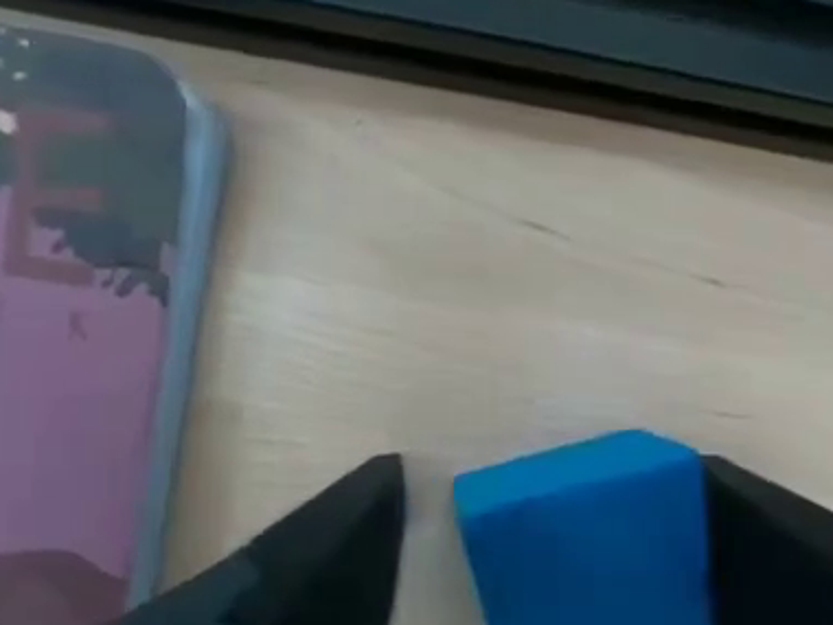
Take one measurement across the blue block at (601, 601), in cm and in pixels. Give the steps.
Real size ≈ 2.7 cm
Edges: (483, 611), (706, 594)
Size in pixels = sqrt((706 - 483)^2 + (611 - 594)^2) = 224 px
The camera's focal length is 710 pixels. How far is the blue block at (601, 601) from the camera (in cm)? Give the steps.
Distance from the camera = focal length * real size / size in pixels = 710 * 2.7 / 224 = 8.6 cm
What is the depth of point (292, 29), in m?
0.088
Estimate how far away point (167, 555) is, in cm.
8.7
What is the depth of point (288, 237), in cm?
8.8
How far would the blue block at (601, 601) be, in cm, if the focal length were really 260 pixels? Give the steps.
Distance from the camera = focal length * real size / size in pixels = 260 * 2.7 / 224 = 3.1 cm
